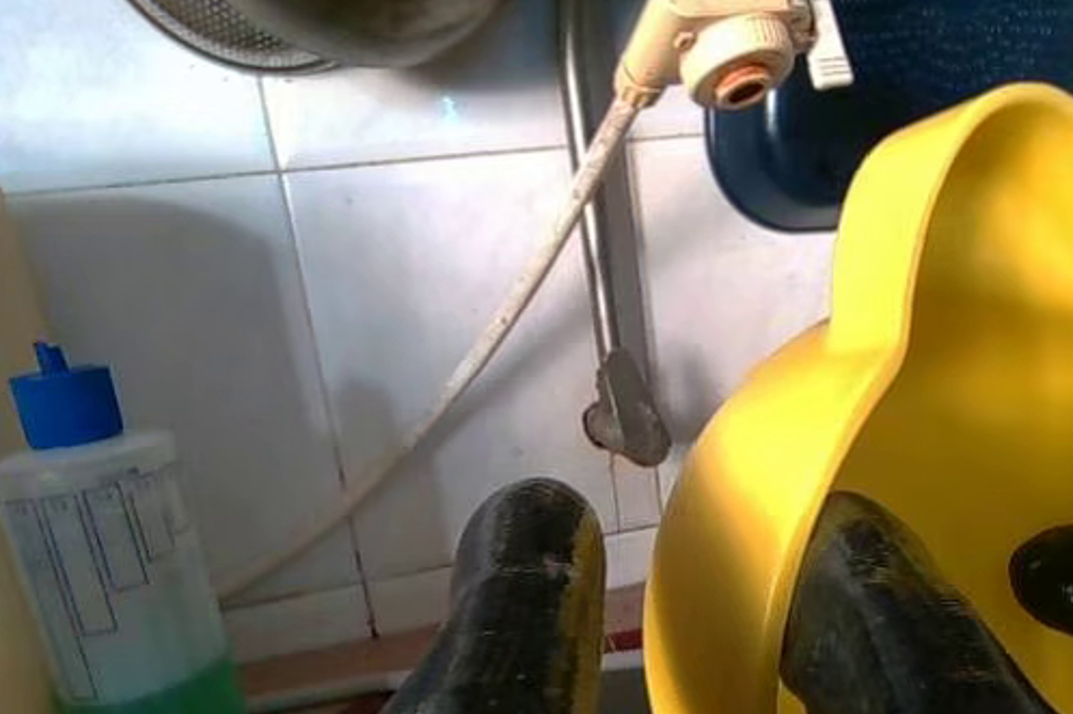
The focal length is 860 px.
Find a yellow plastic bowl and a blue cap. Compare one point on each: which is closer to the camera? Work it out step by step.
Yellow plastic bowl: pixel (1015, 505), depth ≈ 17.4 cm
Blue cap: pixel (70, 406), depth ≈ 30.5 cm
Depths: 17.4 < 30.5
Closer to the camera: yellow plastic bowl
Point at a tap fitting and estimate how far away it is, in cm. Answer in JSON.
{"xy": [724, 29], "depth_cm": 30.9}
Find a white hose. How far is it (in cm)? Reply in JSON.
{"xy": [467, 372], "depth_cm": 49.0}
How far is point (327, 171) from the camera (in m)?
0.471
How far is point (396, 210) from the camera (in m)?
0.485
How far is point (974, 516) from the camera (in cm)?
17.5
